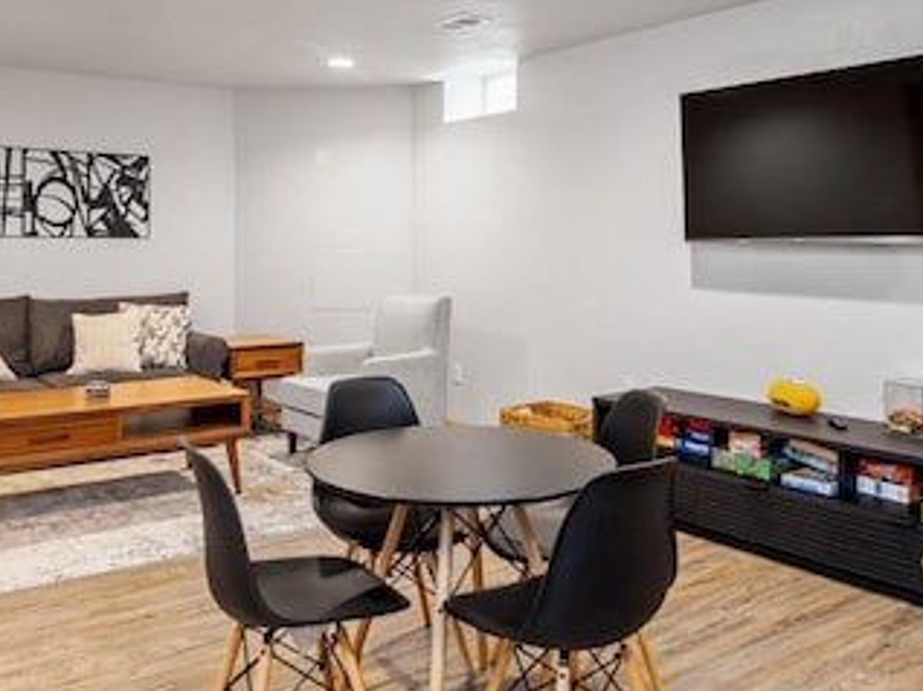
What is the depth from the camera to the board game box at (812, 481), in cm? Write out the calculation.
Edges: (779, 477), (839, 486)
Real span across the view ≈ 25.0 cm
Span in pixels = sqrt((839 - 779)^2 + (486 - 477)^2) = 61 px
Focal length ≈ 970 px
Distance = focal length * real span / span in pixels = 970 * 25.0 / 61 = 397.5 cm
